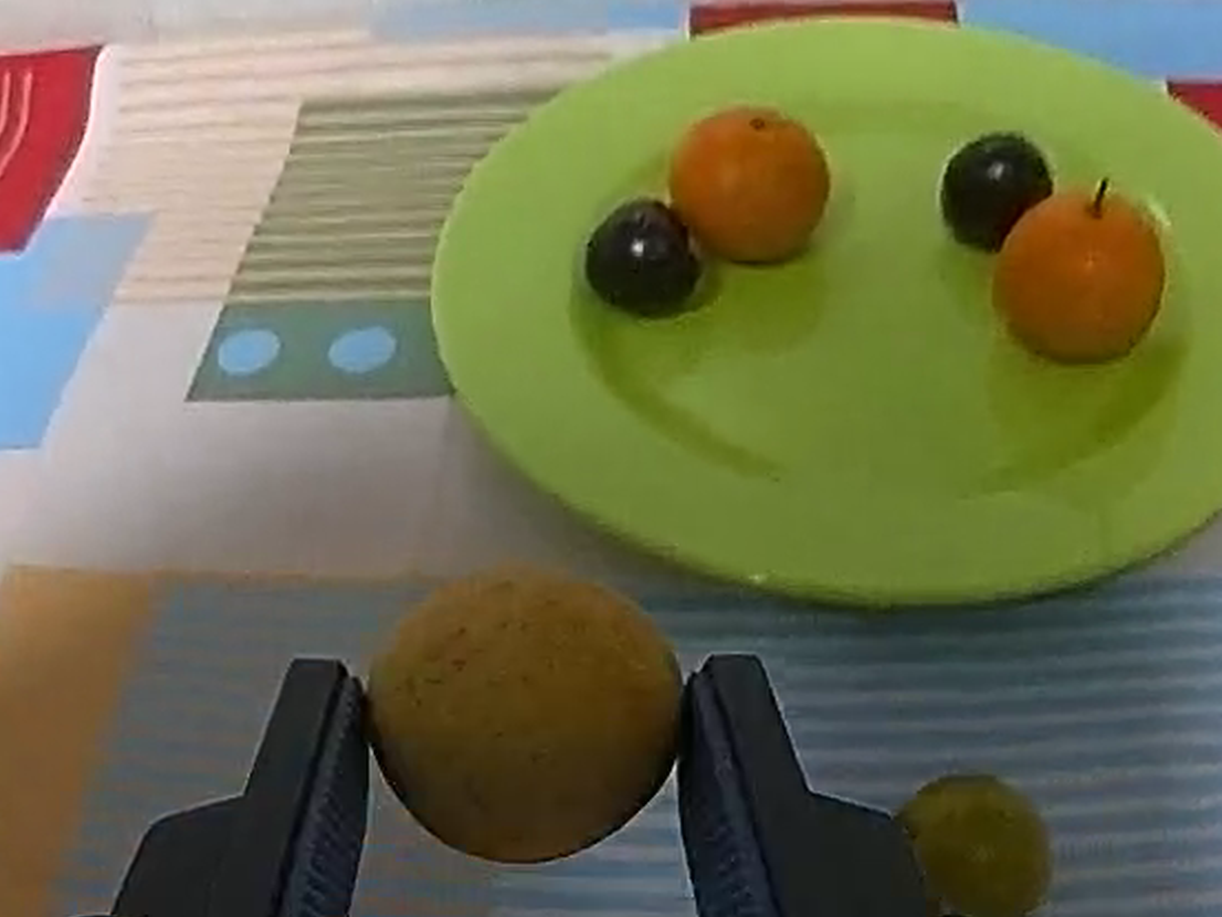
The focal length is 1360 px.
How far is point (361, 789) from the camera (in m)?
0.111
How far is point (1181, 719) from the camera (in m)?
0.233
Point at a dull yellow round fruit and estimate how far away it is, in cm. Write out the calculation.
Pixel: (520, 690)
Endpoints: (374, 717), (677, 717)
Size in pixels = 677 - 374 = 303 px
True size ≈ 2.5 cm
Distance = focal length · true size / size in pixels = 1360 · 2.5 / 303 = 11.2 cm
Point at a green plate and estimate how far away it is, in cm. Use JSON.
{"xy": [838, 431], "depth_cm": 30.0}
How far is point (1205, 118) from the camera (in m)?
0.374
